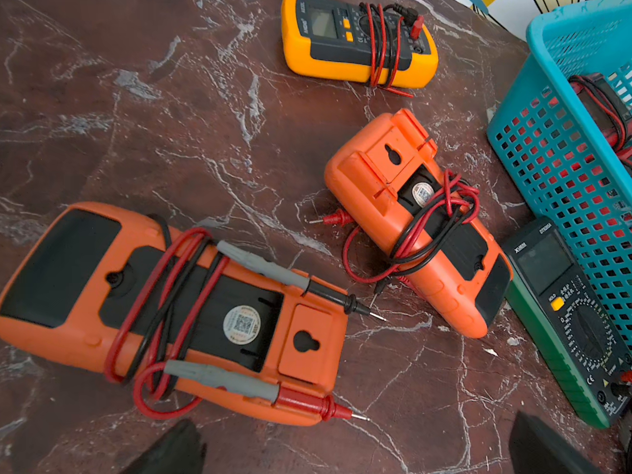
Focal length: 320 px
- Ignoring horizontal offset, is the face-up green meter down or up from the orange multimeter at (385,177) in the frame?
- down
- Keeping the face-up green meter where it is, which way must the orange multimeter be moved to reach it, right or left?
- right
